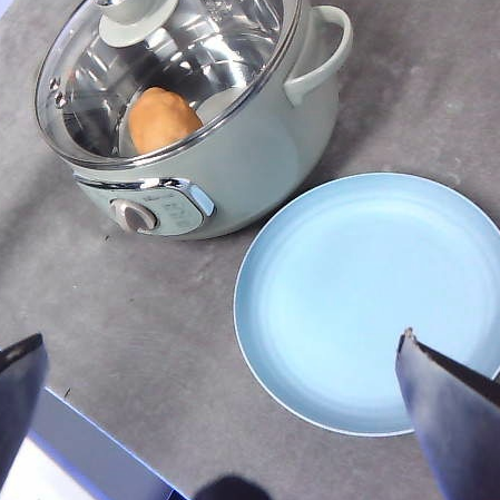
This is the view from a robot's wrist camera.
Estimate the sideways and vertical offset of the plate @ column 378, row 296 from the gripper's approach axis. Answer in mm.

Right 118mm and down 99mm

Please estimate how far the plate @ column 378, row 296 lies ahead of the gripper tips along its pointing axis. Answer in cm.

Roughly 22.9cm

